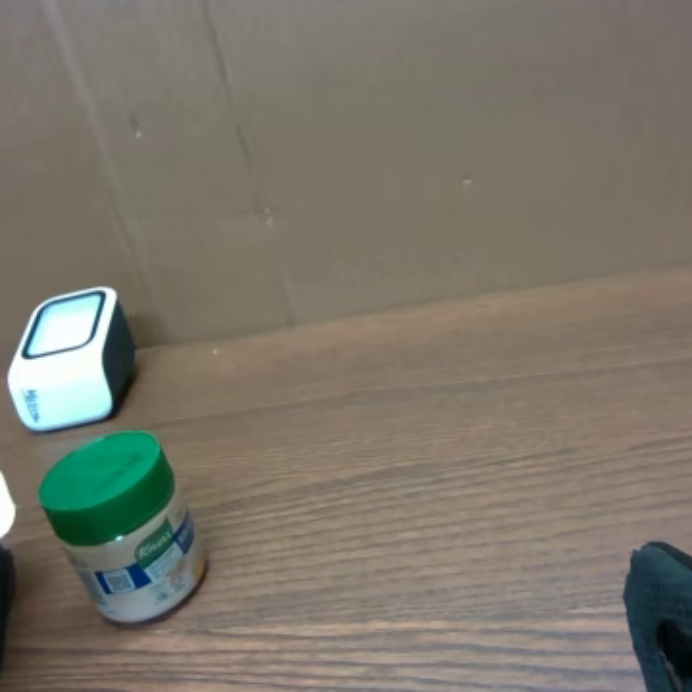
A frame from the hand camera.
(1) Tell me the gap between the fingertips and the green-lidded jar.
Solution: 24.1 cm
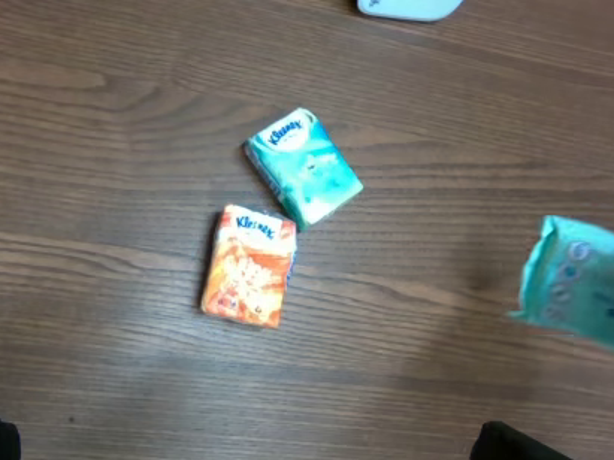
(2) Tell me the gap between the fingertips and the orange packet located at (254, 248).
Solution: 22.9 cm
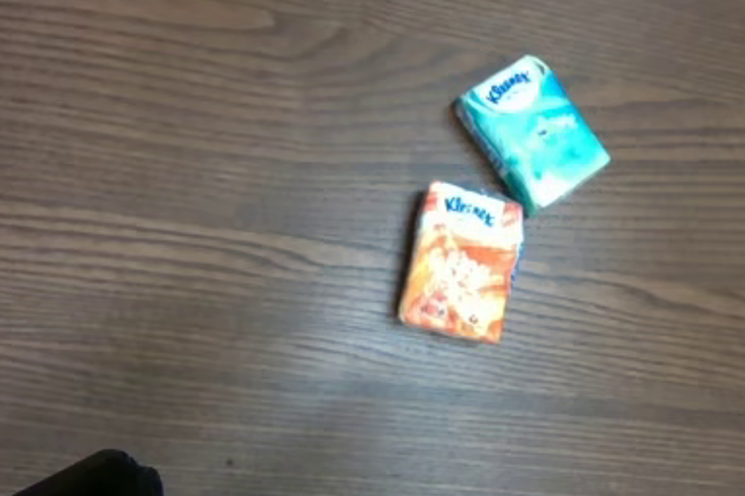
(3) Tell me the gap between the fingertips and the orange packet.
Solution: 23.0 cm
